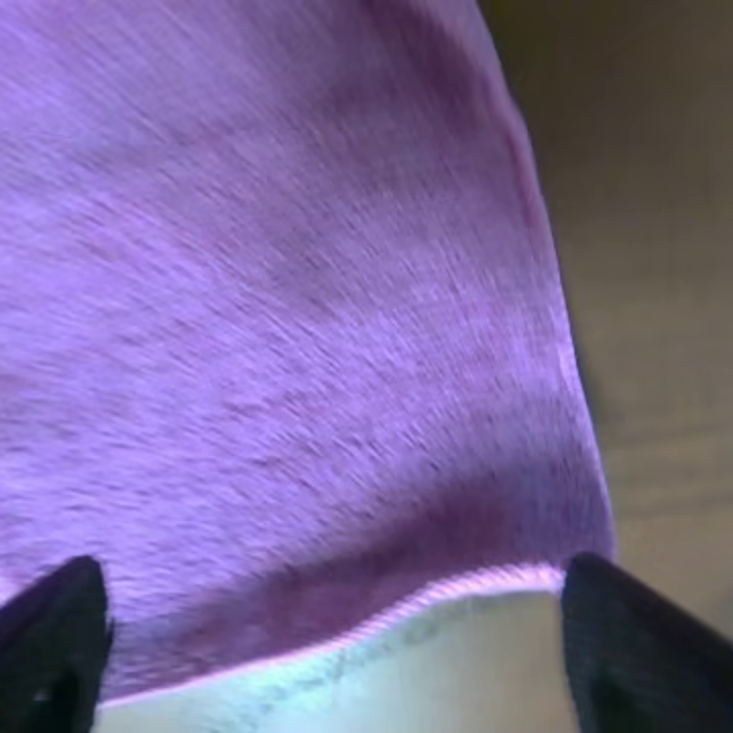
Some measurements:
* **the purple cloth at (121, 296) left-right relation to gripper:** left
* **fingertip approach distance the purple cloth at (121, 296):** 0.073 metres
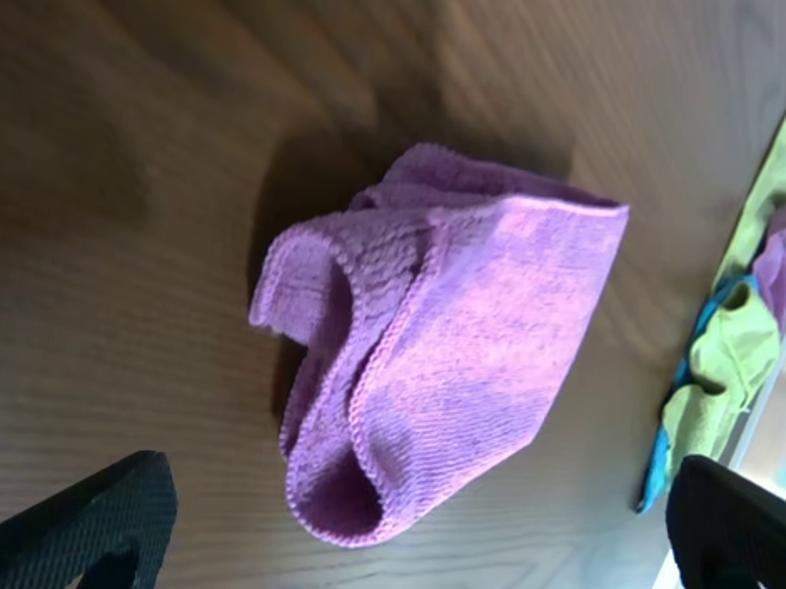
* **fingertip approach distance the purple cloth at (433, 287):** 0.062 metres
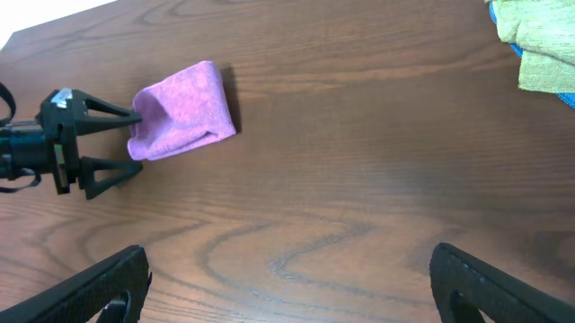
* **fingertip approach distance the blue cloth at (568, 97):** 0.208 metres
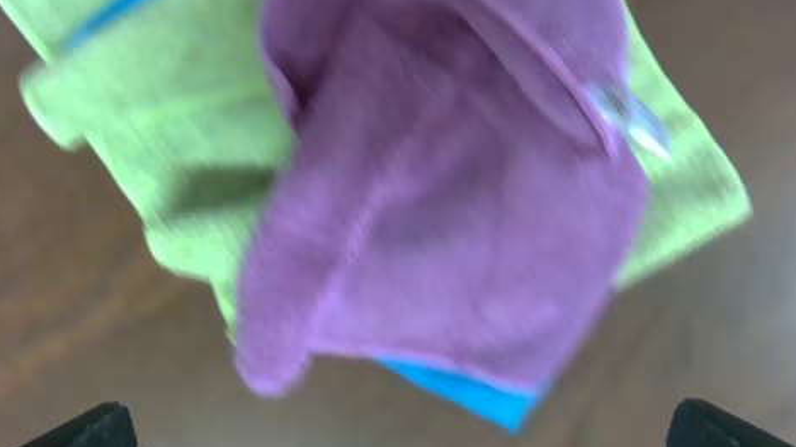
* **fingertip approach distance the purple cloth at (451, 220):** 0.146 metres
